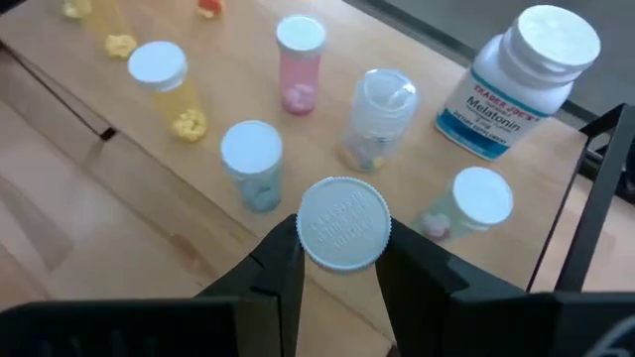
farther from lens, the bigger white Melatonin bottle at pixel (521, 80) or the white-capped bottle at pixel (341, 223): bigger white Melatonin bottle
the white-capped bottle at pixel (341, 223) ↔ the spot at pixel (486, 55) distance (m): 0.14
Euclidean the bigger white Melatonin bottle at pixel (521, 80)–the spot at pixel (554, 123) (m): 0.10
